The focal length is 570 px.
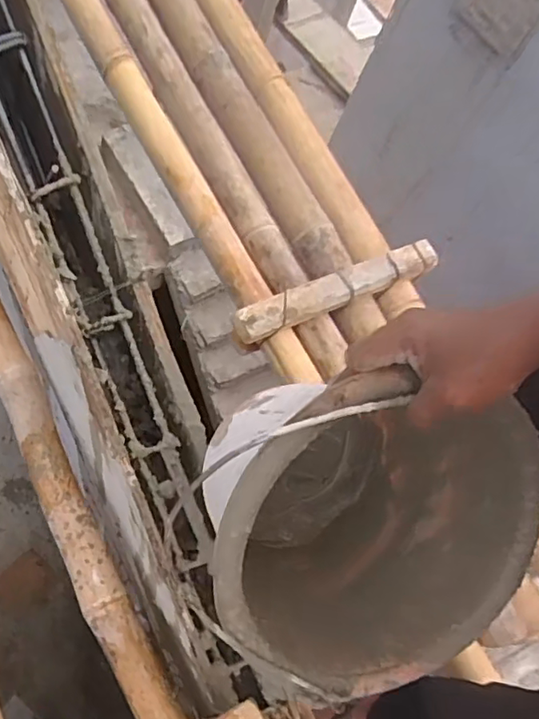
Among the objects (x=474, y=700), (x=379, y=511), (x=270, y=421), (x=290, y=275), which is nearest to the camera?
(x=270, y=421)

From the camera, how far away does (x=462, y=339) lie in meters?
0.42

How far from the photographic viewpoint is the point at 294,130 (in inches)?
49.69

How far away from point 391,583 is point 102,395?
365 millimetres

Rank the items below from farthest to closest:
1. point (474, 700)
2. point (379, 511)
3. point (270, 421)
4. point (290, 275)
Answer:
point (290, 275), point (474, 700), point (379, 511), point (270, 421)

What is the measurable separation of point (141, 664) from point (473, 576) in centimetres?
48.0

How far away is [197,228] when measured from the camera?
111.2 cm

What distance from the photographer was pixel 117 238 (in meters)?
0.65

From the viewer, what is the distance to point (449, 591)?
550 mm

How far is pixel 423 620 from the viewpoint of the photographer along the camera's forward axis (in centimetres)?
54.3

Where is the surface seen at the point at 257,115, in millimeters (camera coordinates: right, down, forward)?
(-54, -463, 1233)

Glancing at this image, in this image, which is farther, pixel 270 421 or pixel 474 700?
pixel 474 700

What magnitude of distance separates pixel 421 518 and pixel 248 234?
2.249 feet

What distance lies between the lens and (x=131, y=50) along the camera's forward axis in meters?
1.19

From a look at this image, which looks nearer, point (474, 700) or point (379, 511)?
point (379, 511)

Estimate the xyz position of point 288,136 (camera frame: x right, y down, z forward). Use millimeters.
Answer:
(4, -423, 1247)

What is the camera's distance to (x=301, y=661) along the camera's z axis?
0.47 m

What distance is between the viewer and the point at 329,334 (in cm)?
108.9

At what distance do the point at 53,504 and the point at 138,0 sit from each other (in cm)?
105.1

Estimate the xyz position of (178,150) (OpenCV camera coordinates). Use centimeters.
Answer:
(-19.5, -38.1, 112.9)

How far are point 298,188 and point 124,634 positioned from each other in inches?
34.22

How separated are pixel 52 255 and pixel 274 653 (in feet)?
1.52
